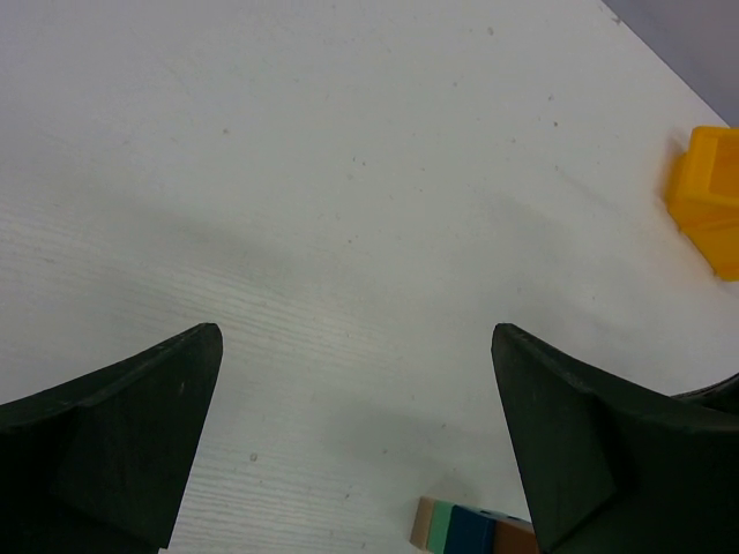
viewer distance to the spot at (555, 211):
0.417 meters
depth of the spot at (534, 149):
0.413 meters
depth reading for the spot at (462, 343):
0.333 meters
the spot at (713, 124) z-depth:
0.633 meters
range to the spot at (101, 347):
0.213 meters
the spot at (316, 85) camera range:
0.300 meters
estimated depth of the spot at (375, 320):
0.297 meters
